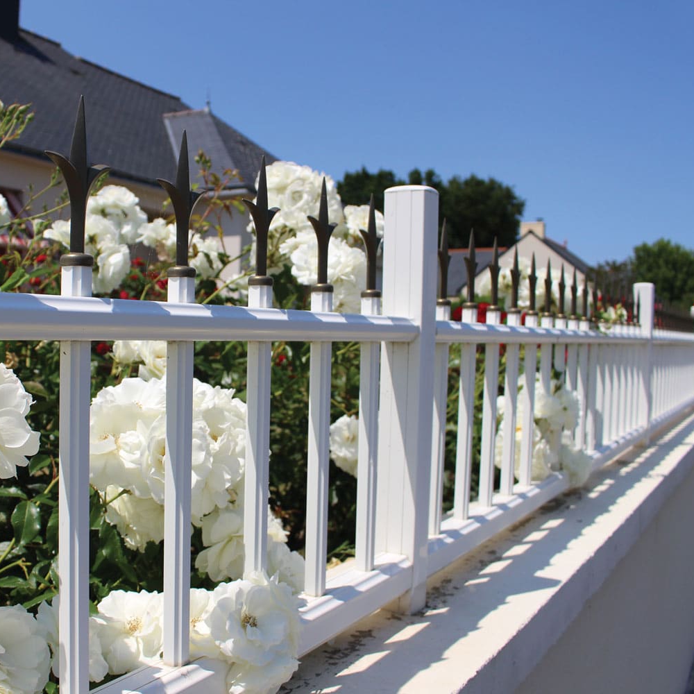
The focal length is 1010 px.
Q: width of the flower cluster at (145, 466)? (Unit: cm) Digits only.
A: 17.0
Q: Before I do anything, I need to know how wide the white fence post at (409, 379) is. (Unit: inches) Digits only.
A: 2.4
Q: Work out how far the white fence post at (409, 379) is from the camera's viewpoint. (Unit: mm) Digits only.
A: 1245
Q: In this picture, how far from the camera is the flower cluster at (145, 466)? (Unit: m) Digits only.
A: 0.940
